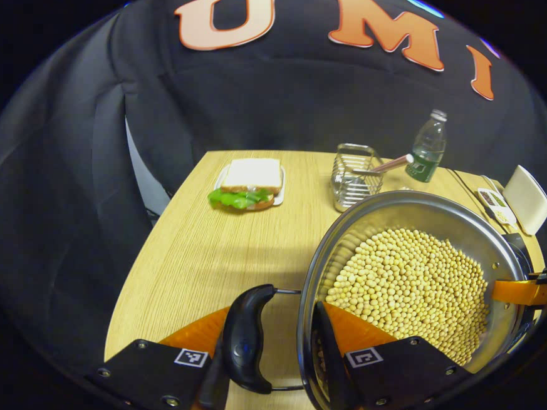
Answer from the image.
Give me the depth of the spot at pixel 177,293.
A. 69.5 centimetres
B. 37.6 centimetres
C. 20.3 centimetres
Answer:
C. 20.3 centimetres
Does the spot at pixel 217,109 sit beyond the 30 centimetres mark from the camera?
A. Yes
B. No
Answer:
A. Yes
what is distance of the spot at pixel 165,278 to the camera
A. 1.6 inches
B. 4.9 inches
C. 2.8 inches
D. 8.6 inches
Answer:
D. 8.6 inches
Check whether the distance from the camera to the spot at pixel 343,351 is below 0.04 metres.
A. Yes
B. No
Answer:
B. No
